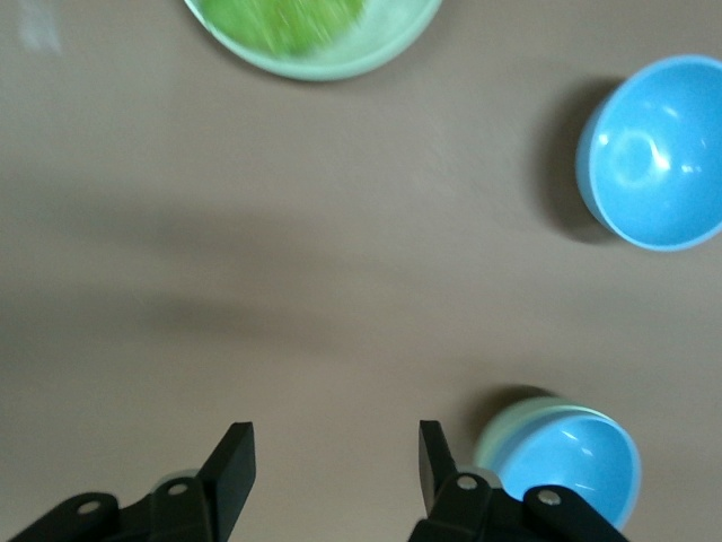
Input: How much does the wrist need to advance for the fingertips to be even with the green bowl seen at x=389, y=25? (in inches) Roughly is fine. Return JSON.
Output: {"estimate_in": 7}
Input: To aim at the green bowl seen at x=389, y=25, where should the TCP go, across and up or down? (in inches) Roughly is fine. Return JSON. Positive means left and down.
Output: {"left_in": -1, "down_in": -9}
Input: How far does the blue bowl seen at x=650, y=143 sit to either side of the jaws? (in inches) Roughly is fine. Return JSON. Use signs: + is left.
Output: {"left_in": -10}
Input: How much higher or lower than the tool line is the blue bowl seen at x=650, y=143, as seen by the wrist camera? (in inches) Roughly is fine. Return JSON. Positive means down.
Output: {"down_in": -6}
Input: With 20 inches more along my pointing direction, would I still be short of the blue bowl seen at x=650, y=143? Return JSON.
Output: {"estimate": false}
